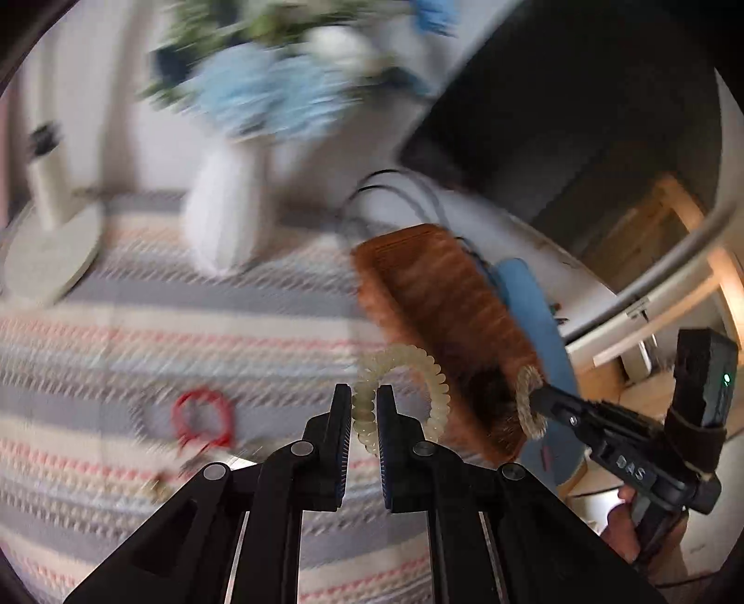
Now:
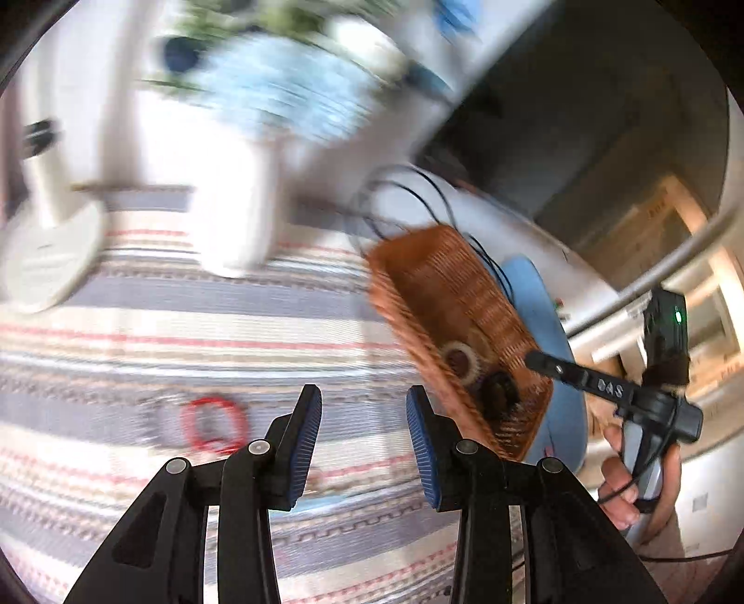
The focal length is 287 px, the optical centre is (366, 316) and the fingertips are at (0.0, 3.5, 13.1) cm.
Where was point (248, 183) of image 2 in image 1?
[235, 185]
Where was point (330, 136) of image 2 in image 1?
[315, 140]
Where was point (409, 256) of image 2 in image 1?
[398, 256]
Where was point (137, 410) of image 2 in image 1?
[128, 404]
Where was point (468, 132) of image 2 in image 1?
[453, 131]
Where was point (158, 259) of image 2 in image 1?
[153, 259]
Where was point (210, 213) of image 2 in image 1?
[200, 214]
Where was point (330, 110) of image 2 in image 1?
[314, 115]
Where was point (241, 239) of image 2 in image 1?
[229, 240]
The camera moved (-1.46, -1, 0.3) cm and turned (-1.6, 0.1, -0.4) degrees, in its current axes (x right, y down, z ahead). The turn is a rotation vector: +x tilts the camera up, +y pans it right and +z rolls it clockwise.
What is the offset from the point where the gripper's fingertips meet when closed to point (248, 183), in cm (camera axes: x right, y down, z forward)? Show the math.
Same point in image 1: (235, 185)
Lens distortion: too large to triangulate
Depth by eye ≈ 18.3 cm
Right of the camera ≈ -8.7 cm
Down from the camera ≈ -9.8 cm
From the fingertips = (right, down, depth) - fingertips = (-8.7, -9.8, 18.3) - (0.0, 3.5, 13.1) = (-8.7, -13.3, 5.2) cm
Between the fingers? no
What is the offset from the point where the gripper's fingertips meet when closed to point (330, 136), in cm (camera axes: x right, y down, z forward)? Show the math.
Same point in image 1: (315, 140)
Lens distortion: too large to triangulate
Depth by eye ≈ 14.7 cm
Right of the camera ≈ -2.2 cm
Down from the camera ≈ -10.8 cm
From the fingertips = (right, down, depth) - fingertips = (-2.2, -10.8, 14.7) - (0.0, 3.5, 13.1) = (-2.2, -14.3, 1.6) cm
Between the fingers? no
